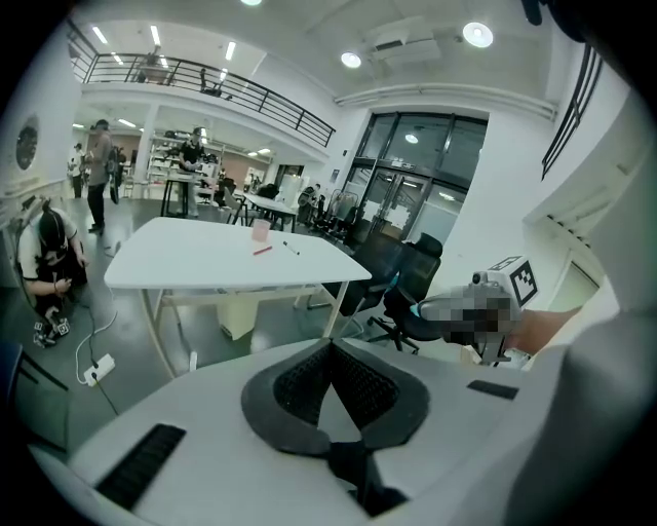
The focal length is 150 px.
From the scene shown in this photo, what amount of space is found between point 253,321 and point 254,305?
167 mm

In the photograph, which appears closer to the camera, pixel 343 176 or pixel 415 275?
pixel 415 275

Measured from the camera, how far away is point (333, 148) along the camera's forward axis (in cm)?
484.9

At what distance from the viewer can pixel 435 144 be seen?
2.960 metres

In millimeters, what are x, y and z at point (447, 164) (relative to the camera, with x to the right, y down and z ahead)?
(2816, -2325, 2837)

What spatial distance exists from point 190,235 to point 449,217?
418.4cm

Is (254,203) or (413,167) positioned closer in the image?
(254,203)

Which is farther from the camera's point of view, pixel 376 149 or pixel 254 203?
pixel 376 149

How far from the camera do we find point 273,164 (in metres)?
5.646

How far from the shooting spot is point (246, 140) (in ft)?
14.165

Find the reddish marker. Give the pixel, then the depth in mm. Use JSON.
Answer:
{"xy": [264, 250], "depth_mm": 698}

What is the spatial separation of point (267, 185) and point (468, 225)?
471.7 centimetres

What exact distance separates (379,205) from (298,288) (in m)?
3.821

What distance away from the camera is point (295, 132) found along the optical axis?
3.922 metres

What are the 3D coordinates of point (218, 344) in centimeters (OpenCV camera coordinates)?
(-77.3, 57.7, 86.8)

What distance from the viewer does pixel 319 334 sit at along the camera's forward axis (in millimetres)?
1333

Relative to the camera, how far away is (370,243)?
152.4cm

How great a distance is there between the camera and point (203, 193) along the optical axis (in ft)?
12.398
